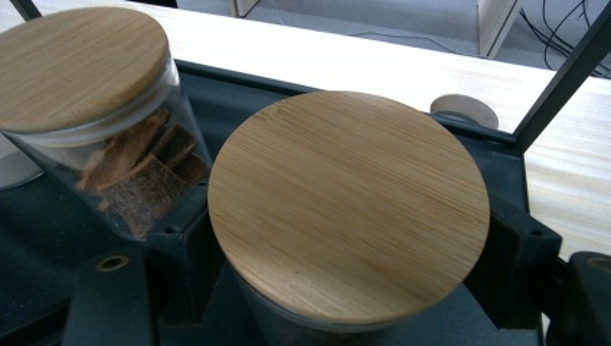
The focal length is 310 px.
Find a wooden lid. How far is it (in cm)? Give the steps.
Position in the image: (349, 195)
Edges: (209, 208), (487, 208)
Apparent span = 487 - 209 = 278 px
Actual span ≈ 5.6 cm
Depth = focal length * actual span / apparent span = 310 * 5.6 / 278 = 6.2 cm
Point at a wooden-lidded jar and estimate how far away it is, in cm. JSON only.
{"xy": [95, 113], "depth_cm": 9.6}
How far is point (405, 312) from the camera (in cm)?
5.1
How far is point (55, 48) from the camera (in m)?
0.112
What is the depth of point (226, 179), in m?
0.067
